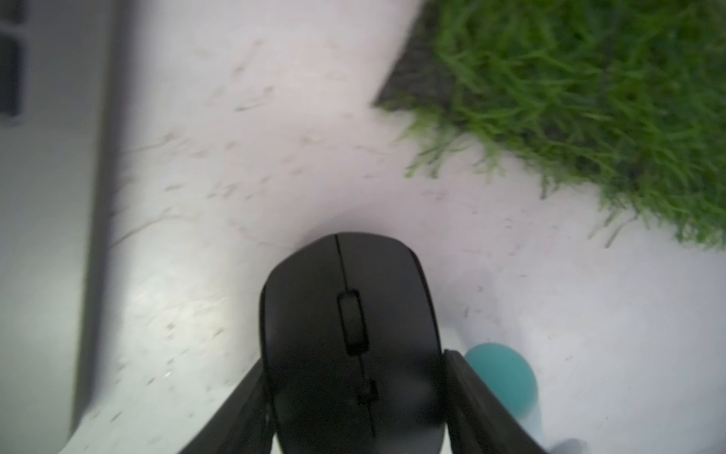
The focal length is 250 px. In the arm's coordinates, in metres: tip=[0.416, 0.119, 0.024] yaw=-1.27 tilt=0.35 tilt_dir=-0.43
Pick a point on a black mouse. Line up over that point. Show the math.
Black mouse: at (345, 299)
Going straight down, the gripper lands at: (360, 366)
Offset right in the picture ≈ -0.008 m
Offset up in the picture ≈ 0.032 m
Picture right, in the arm's axes = (cos(yaw), sin(yaw)) = (cos(-1.27), sin(-1.27)) = (0.296, -0.955)
Picture up, in the arm's axes = (-sin(yaw), cos(yaw)) = (0.955, 0.296)
Move = offset right × picture right + offset up × picture up = -0.008 × (0.296, -0.955) + 0.032 × (0.955, 0.296) = (0.028, 0.017) m
Target = tip + move = (0.416, 0.119) + (0.028, 0.017) = (0.444, 0.136) m
Length of the move = √(0.028² + 0.017²) = 0.033 m
Already lined up (within 0.02 m)? 0.033 ≥ 0.02, so no
